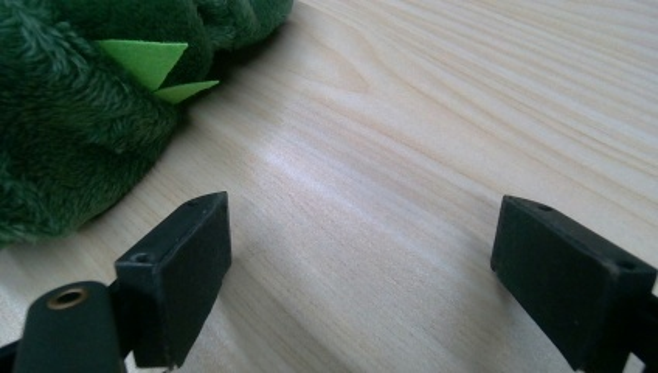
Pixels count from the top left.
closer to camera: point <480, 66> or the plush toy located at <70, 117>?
Looks like the plush toy located at <70, 117>.
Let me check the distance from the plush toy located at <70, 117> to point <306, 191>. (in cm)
That's roughly 7.0 centimetres.
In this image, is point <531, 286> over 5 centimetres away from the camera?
yes
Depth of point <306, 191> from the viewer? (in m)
The depth is 0.115 metres.
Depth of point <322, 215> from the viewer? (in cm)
Somewhere near 11.1 centimetres.
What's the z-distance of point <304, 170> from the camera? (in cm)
Roughly 11.9 centimetres from the viewpoint.
